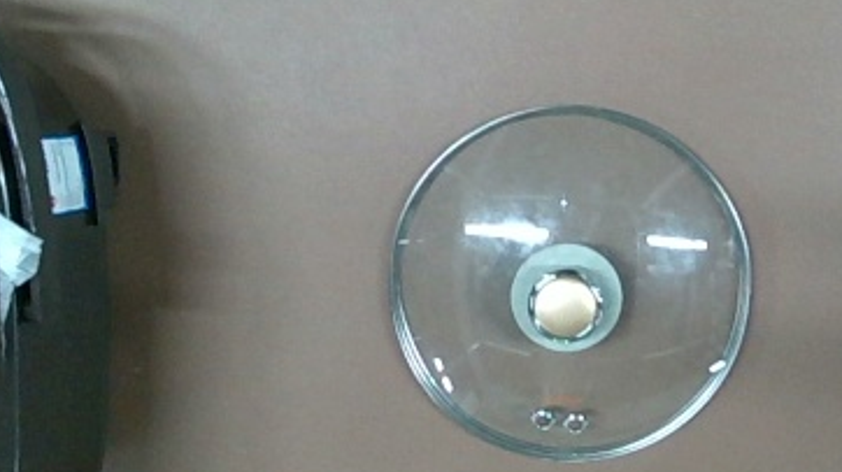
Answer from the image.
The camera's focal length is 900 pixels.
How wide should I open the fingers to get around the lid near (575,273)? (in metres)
0.239 metres
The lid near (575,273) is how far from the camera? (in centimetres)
58.8 centimetres
